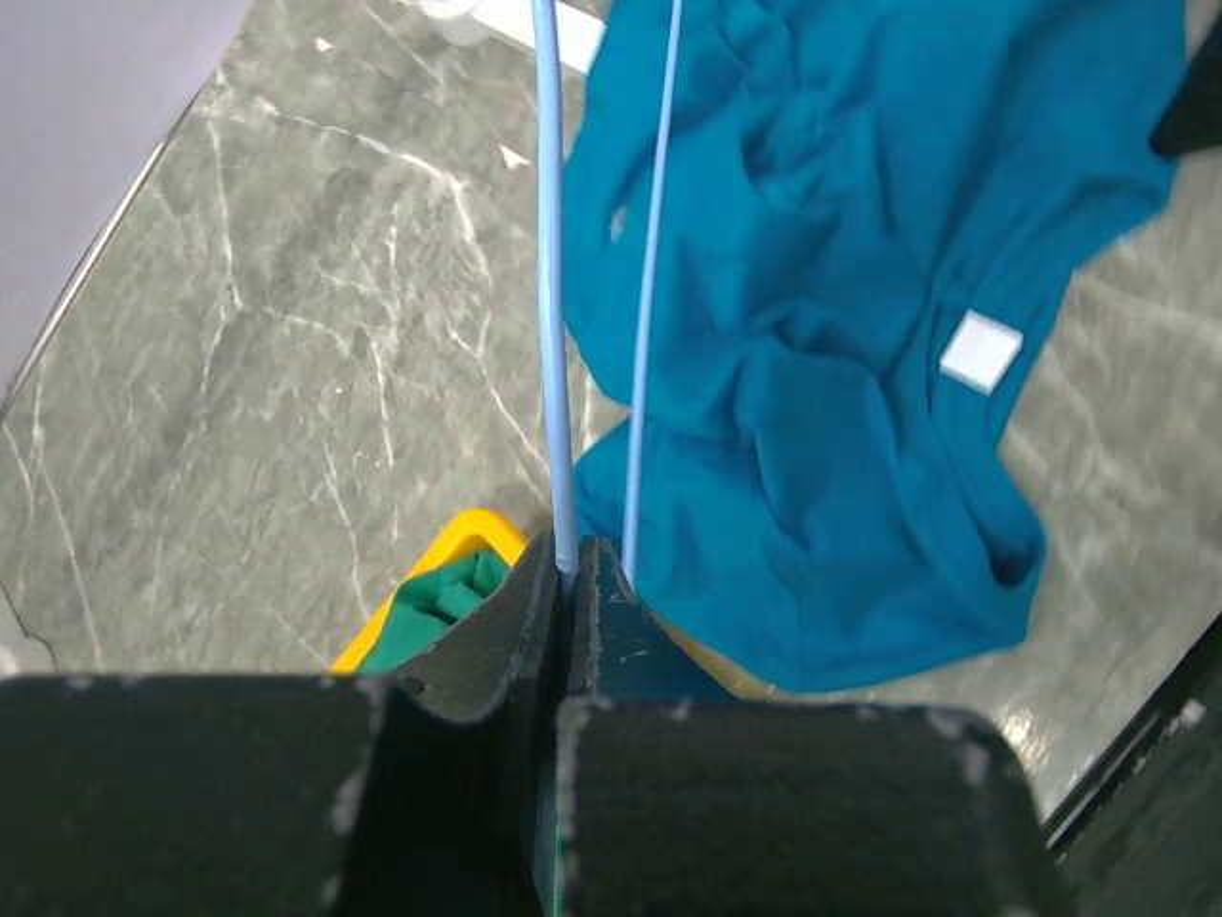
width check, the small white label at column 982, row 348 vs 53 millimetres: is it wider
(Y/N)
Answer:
N.
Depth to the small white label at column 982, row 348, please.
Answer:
320 millimetres.
